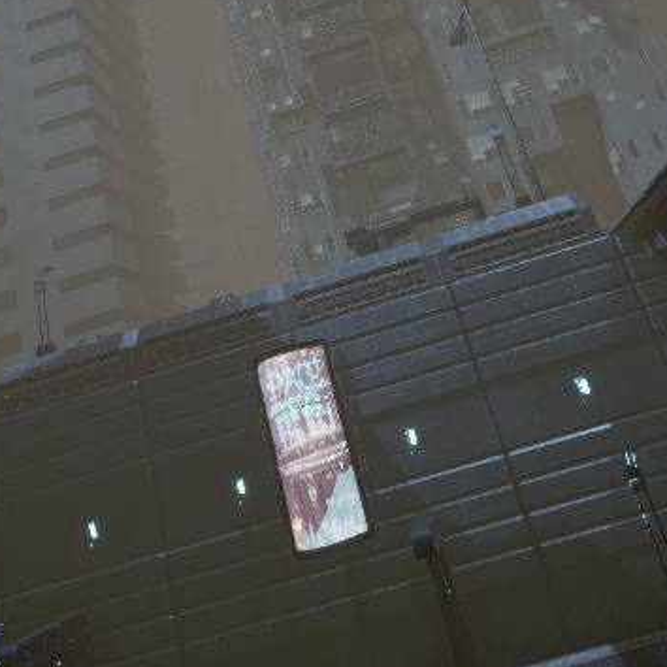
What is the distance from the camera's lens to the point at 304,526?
2135 cm

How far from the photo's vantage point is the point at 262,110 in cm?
3907

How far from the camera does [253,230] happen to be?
72.3 metres

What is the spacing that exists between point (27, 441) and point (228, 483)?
7.82 metres

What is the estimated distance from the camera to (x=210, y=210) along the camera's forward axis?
247 feet

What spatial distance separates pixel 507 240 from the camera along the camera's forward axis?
21.6 meters

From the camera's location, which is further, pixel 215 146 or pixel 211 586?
pixel 215 146

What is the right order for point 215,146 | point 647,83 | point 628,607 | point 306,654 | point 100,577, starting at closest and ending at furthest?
point 628,607
point 306,654
point 100,577
point 647,83
point 215,146

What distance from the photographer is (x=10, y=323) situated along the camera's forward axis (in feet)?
134

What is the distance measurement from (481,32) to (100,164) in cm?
2802

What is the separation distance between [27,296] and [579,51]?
39486 mm

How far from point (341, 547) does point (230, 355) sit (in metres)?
7.57

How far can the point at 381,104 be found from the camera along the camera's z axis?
116 ft

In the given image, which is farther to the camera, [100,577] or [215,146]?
[215,146]

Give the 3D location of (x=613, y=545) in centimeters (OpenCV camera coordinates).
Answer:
(874, 643, 1948)

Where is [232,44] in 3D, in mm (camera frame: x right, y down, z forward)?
(-7759, -22348, 44087)

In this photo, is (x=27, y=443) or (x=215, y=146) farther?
(x=215, y=146)

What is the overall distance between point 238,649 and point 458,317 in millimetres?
12903

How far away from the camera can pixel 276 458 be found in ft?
70.0

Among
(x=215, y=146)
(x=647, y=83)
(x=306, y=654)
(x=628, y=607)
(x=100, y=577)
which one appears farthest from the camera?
(x=215, y=146)

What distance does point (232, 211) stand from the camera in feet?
241

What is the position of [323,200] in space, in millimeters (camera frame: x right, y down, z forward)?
(-625, -8669, 37935)

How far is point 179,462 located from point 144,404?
2680mm
